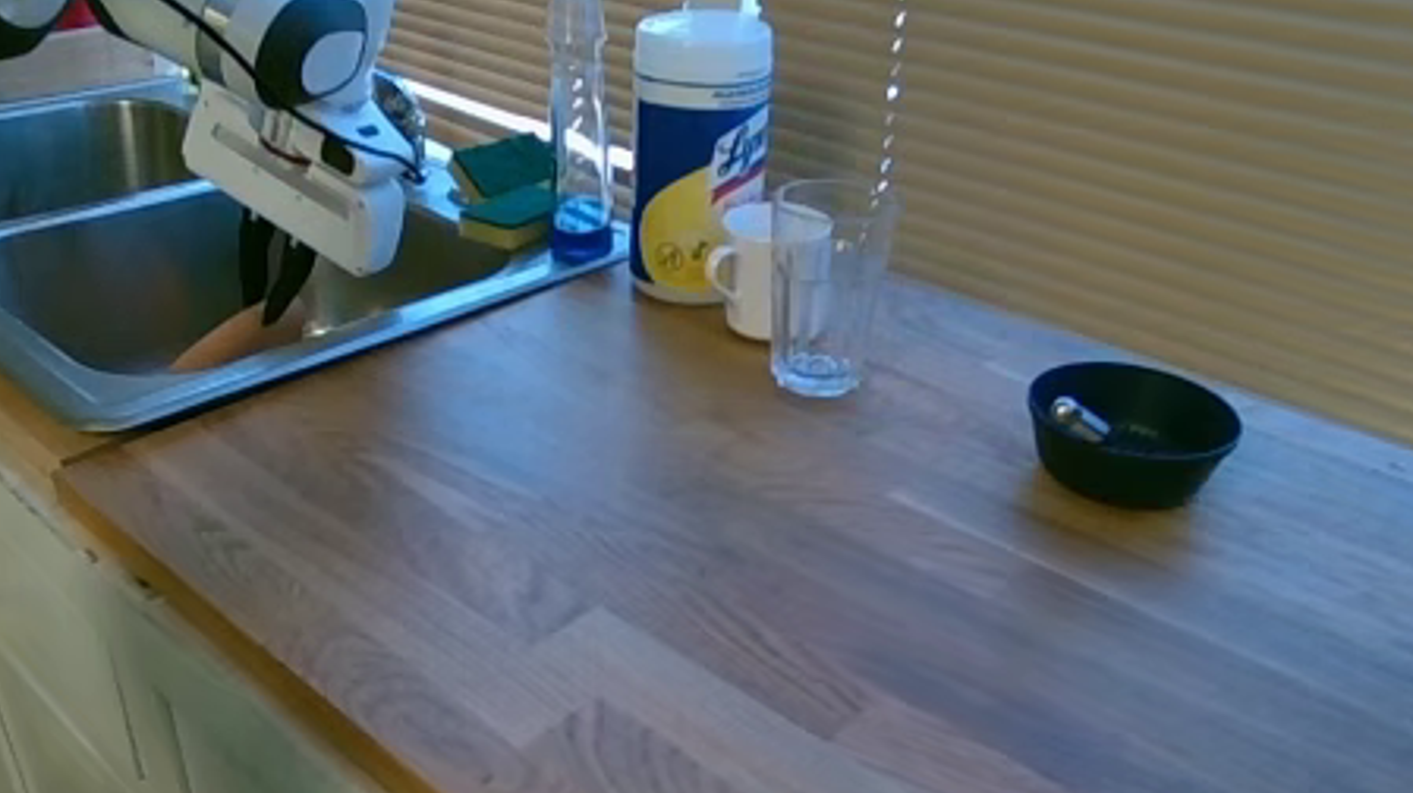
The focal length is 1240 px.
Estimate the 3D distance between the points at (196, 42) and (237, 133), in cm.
17.7
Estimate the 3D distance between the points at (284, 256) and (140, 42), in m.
0.217
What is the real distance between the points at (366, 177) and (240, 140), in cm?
13.8
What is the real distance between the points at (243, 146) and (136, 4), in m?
0.182
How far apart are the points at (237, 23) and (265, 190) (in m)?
0.206
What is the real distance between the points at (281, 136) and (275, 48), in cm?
13.6
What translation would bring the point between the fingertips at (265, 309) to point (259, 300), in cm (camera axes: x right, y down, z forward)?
-0.4, -0.7, -0.7
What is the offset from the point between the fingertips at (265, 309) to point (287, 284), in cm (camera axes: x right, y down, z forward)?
2.7, -1.7, -3.1
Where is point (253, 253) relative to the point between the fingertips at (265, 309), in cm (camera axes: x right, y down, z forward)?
-0.1, -4.2, -3.4
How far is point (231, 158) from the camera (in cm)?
99.2
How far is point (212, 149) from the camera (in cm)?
99.8
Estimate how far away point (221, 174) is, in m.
1.003
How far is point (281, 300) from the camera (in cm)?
104.4
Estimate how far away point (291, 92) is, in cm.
82.1
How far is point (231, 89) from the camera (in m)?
0.828
